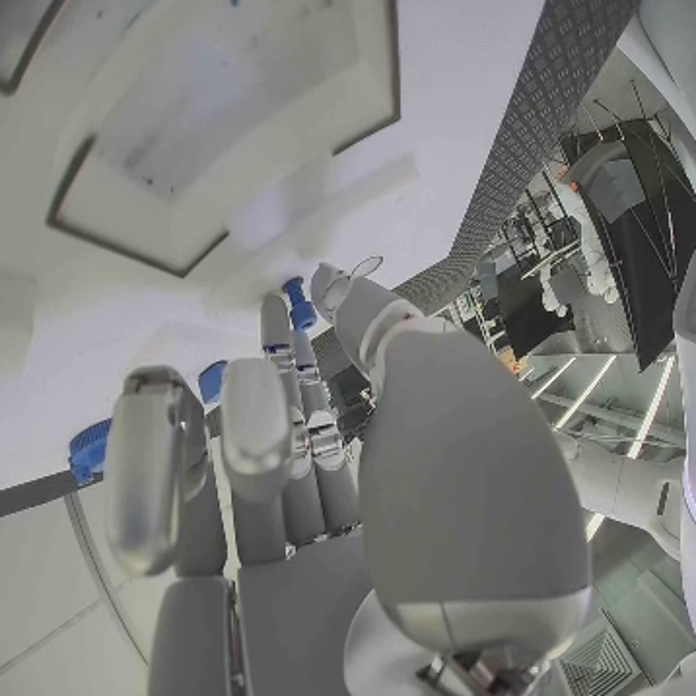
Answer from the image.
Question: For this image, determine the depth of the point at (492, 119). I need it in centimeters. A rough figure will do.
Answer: About 9 cm

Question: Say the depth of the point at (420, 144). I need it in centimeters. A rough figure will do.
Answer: About 9 cm

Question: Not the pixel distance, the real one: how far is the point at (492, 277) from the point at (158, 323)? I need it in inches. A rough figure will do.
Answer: About 80 in

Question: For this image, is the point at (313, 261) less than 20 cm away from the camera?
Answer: Yes

